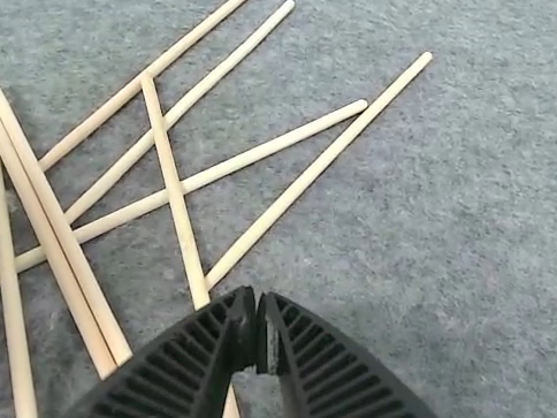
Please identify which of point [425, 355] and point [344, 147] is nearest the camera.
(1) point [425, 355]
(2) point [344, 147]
1
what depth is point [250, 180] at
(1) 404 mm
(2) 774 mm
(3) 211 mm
3
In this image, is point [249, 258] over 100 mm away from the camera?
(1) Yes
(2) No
1
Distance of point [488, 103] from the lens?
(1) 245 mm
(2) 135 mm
1
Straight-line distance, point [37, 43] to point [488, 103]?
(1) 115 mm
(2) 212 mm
2
